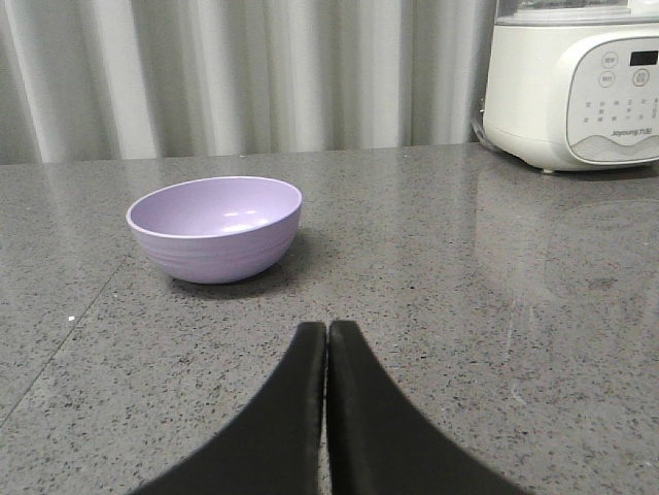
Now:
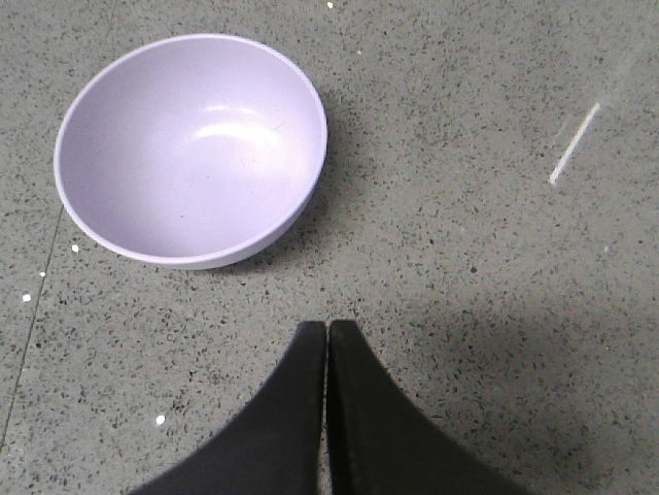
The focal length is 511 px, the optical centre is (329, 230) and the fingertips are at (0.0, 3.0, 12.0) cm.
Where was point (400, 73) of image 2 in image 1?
[352, 220]
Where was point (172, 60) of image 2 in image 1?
[210, 188]
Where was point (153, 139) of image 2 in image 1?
[188, 224]
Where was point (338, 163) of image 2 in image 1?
[311, 252]
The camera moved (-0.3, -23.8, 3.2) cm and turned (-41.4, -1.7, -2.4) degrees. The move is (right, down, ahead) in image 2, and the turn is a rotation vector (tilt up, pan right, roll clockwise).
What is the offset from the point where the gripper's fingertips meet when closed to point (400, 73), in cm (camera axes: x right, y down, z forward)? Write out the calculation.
Same point in image 1: (352, 220)
Lens distortion: small
With the camera's turn undone = (352, 220) rotated by (41.4, 1.7, 2.4) degrees = (389, -237)
Disparity in y = -237 − 73 = -310 px
Pixels from centre = -237 − 230 = -467 px
Depth = (focal length × move down − pixels from centre × move ahead) / disparity = (511 × (-23.8) − (-467) × 3.2) / (-310) = (-12161.8 − (-1494.4)) / (-310) = -10667.4 / (-310) = 34.4 cm
Right of the camera = (x − centre x) × depth / focal length = (400 − 329) × 34.4 / 511 = 4.8 cm
Down from the camera = (y − centre y) × depth / focal length = (73 − 230) × 34.4 / 511 = -10.6 cm
From the fingertips = (right, down, depth) − fingertips = (4.8, -10.6, 34.4) − (0.0, 3.0, 12.0) = (4.8, -13.6, 22.4) cm
Would closing now pinch that exact spot? no
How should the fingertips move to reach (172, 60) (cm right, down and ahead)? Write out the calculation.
Same point in image 1: (210, 188)
Lens distortion: small
With the camera's turn undone = (210, 188) rotated by (41.4, 1.7, 2.4) degrees = (191, -307)
Disparity in y = -307 − 60 = -367 px
Pixels from centre = -307 − 230 = -537 px
Depth = (focal length × move down − pixels from centre × move ahead) / disparity = (511 × (-23.8) − (-537) × 3.2) / (-367) = (-12161.8 − (-1718.4)) / (-367) = -10443.4 / (-367) = 28.5 cm
Right of the camera = (x − centre x) × depth / focal length = (172 − 329) × 28.5 / 511 = -8.8 cm
Down from the camera = (y − centre y) × depth / focal length = (60 − 230) × 28.5 / 511 = -9.5 cm
From the fingertips = (right, down, depth) − fingertips = (-8.8, -9.5, 28.5) − (0.0, 3.0, 12.0) = (-8.8, -12.5, 16.5) cm
Would closing now pinch that exact spot? no
